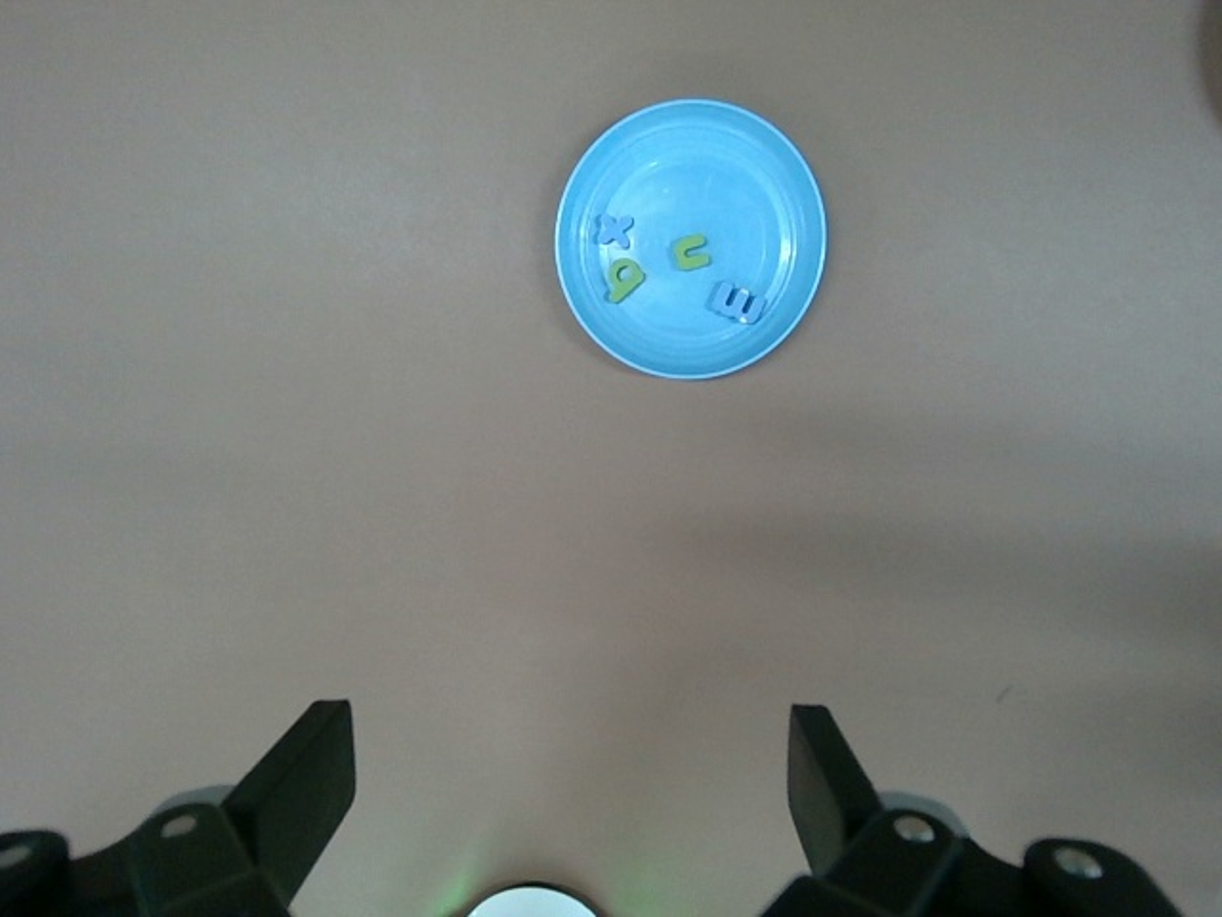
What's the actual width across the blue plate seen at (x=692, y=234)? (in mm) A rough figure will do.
199 mm.

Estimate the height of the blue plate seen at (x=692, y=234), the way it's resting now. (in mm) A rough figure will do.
20 mm.

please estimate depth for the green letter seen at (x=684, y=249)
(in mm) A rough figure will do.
564 mm.

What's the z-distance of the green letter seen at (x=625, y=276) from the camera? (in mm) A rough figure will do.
570 mm.

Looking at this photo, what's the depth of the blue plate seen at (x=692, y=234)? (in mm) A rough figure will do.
564 mm.

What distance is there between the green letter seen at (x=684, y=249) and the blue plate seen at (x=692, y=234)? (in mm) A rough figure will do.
13 mm.

